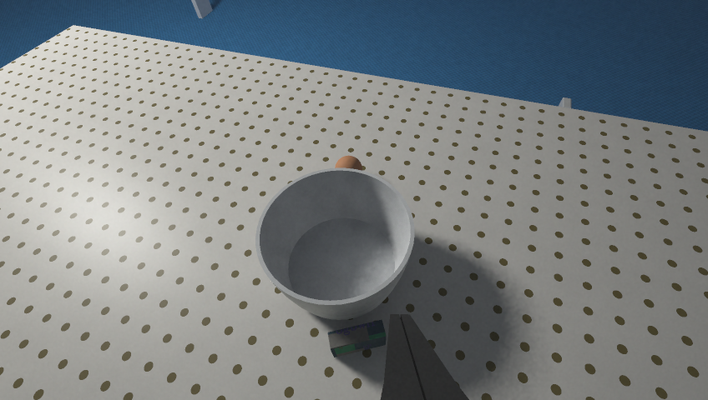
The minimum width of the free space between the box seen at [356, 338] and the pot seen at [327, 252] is 1.2 cm.
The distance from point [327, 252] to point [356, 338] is 13.3 cm.
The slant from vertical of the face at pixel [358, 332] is 90°.
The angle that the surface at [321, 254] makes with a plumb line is 90°.
